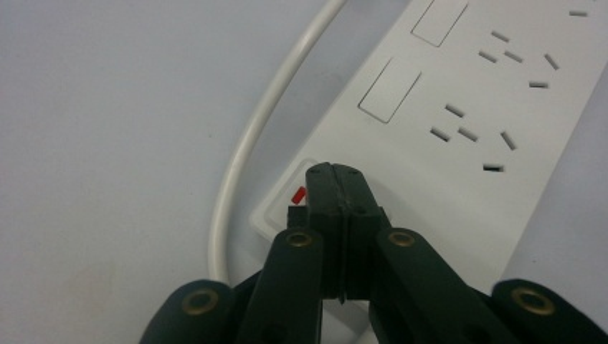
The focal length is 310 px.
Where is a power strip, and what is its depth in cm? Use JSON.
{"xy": [450, 119], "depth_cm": 12.4}
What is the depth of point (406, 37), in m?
0.136
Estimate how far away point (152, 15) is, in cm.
17.4
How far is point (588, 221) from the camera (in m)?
0.136
